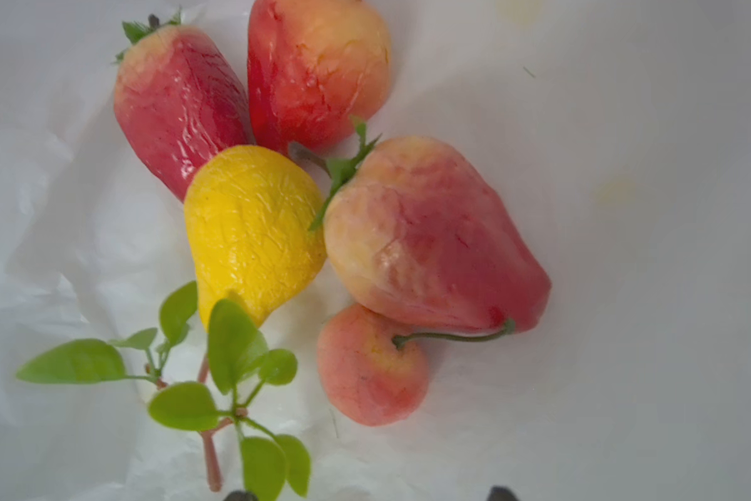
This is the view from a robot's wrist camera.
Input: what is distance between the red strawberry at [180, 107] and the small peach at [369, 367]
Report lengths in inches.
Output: around 4.8 inches
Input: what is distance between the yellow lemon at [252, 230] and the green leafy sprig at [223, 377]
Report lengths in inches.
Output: around 2.0 inches
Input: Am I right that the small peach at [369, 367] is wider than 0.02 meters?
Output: yes
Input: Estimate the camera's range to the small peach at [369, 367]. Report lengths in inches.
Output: around 5.3 inches
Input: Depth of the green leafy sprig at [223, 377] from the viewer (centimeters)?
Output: around 14.8 centimeters
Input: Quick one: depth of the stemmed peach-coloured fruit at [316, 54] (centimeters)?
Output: around 14.6 centimeters
